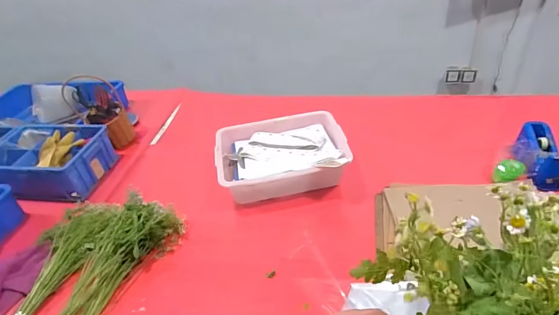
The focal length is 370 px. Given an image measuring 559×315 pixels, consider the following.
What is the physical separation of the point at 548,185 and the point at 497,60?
4.633ft

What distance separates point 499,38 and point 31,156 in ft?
7.755

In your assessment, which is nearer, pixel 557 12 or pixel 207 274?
pixel 207 274

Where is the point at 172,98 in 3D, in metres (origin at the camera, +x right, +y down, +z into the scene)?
(-0.506, -0.279, 1.730)

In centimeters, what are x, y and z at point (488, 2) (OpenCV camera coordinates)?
(112.2, -82.7, 196.2)

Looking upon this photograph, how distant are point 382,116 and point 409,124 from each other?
109mm

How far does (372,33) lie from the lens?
97.30 inches

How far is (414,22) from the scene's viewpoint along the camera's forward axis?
2243mm

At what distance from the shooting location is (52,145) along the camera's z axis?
1.202 m

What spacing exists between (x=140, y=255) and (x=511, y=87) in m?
2.308

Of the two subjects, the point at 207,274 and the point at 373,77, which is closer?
the point at 207,274

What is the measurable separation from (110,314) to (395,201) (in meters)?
0.785

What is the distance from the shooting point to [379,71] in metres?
2.563

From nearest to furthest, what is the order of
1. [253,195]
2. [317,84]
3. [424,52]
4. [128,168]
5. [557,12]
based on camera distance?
[253,195], [128,168], [557,12], [424,52], [317,84]

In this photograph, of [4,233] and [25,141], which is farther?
[25,141]

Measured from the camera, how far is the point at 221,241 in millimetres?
1022

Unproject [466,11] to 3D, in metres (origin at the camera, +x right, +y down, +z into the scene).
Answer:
(1.029, -0.800, 2.014)

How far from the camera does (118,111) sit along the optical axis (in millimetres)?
1333

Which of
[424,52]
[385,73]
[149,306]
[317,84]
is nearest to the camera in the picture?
[149,306]

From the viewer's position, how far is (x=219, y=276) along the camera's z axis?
3.034 feet

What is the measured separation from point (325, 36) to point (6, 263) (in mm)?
2348

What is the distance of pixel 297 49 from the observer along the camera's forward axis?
9.173ft

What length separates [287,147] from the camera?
1184mm
